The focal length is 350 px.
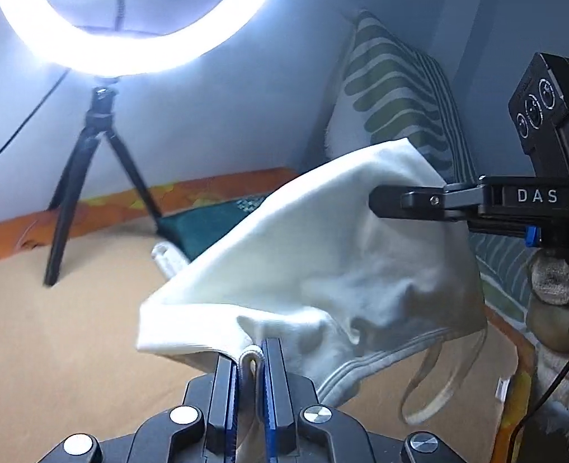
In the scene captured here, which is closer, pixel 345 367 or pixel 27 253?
pixel 345 367

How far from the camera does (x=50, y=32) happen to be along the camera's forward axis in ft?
0.693

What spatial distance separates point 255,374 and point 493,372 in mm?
445

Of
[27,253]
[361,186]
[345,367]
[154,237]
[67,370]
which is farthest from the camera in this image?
[154,237]

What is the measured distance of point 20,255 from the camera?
314 millimetres

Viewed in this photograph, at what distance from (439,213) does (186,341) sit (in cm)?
13.6

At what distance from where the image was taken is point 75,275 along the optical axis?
320 mm

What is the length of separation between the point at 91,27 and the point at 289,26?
40.5 cm

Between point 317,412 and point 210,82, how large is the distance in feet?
1.742

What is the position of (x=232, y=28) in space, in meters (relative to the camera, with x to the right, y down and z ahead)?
(-0.048, -0.208, 0.306)

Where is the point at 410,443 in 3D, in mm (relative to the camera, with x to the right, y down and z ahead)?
(30, 47, 64)

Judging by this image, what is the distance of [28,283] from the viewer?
0.285 m

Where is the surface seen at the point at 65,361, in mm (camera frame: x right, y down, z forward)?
(-183, 108, 233)

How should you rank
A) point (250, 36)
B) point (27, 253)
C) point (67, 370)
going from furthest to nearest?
point (250, 36) → point (27, 253) → point (67, 370)

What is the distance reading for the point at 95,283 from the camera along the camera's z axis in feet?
1.049

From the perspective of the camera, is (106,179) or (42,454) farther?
(106,179)

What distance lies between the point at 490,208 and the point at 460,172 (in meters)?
0.950

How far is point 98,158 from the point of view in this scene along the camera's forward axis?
431 mm

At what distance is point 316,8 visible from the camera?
0.576 metres

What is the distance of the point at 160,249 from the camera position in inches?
14.51

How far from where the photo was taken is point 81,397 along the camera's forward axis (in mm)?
212

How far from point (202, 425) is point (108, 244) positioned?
36.2 centimetres

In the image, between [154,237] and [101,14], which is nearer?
[101,14]
